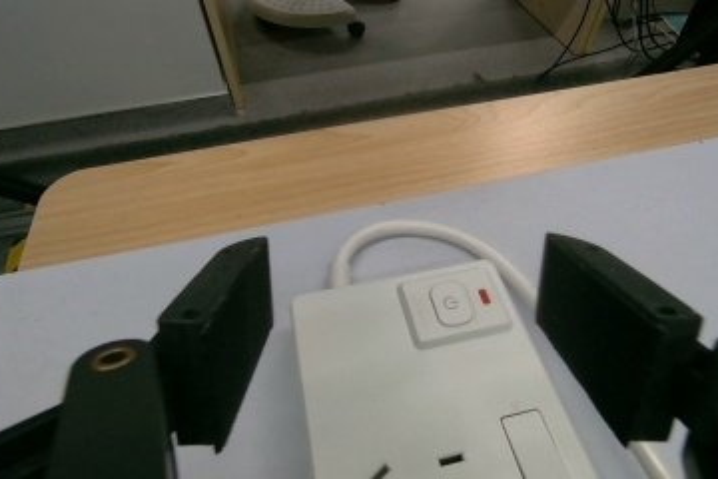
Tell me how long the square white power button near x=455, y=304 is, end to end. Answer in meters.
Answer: 0.040 m.
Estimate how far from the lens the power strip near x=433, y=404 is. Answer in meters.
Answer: 0.146 m.
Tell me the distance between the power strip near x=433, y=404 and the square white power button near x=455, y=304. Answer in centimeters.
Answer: 3.9 cm.
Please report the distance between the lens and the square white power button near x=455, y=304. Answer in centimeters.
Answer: 16.7 cm.
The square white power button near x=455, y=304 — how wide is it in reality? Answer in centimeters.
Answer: 2.7 cm.
